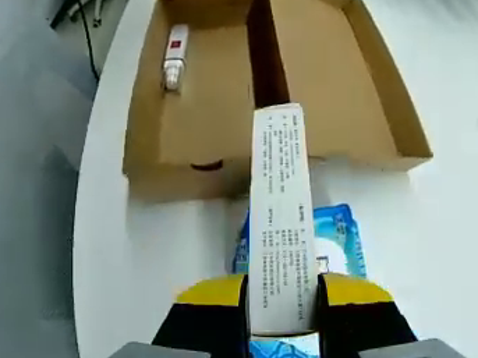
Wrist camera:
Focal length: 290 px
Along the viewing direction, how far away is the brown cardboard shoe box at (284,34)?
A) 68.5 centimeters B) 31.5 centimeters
B)

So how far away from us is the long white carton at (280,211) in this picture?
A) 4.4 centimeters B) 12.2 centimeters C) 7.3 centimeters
B)

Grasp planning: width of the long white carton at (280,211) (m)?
0.026 meters

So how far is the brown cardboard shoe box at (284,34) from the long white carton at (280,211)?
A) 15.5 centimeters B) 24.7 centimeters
B)

